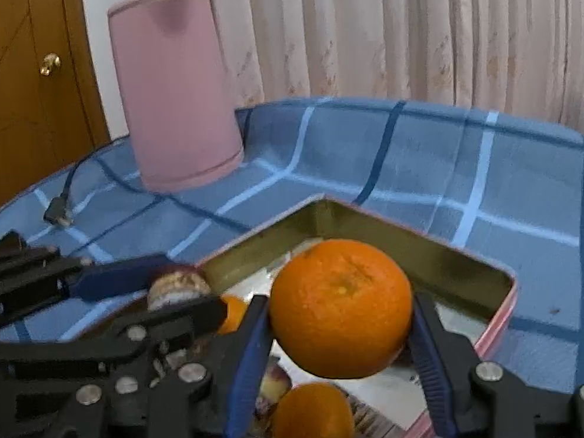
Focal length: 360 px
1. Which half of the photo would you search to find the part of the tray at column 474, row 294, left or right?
right
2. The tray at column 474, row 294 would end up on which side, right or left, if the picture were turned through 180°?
left
